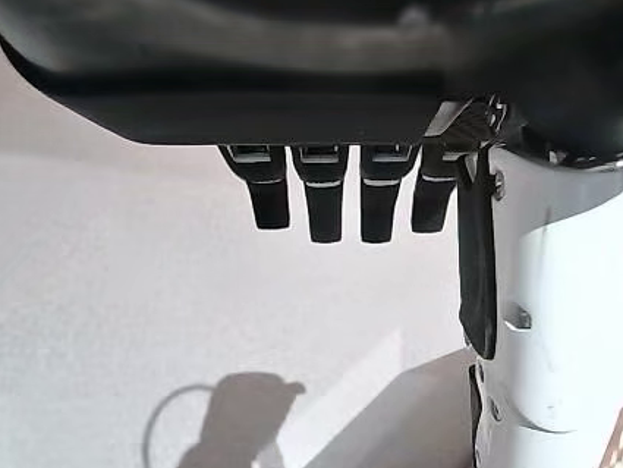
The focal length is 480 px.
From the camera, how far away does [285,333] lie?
602 mm

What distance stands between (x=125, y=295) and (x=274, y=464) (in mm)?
277

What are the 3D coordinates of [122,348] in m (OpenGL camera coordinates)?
(-0.221, -0.136, -0.576)

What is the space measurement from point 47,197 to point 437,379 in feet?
1.881

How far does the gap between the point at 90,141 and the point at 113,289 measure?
10.06 inches

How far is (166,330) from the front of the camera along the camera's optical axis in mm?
592

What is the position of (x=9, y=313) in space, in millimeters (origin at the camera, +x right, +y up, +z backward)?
(-352, -95, -590)

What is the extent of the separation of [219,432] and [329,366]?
0.482 ft

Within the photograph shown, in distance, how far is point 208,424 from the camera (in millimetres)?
534

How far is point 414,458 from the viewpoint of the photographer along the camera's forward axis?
528 millimetres

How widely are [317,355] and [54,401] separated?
0.293 metres

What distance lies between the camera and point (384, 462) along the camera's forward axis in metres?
0.523

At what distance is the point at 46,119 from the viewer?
764mm

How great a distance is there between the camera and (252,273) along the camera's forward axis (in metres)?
0.648

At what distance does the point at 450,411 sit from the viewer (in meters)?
0.564

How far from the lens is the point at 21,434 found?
51.6 centimetres

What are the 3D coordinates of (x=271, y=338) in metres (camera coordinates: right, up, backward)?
(-0.050, -0.131, -0.598)
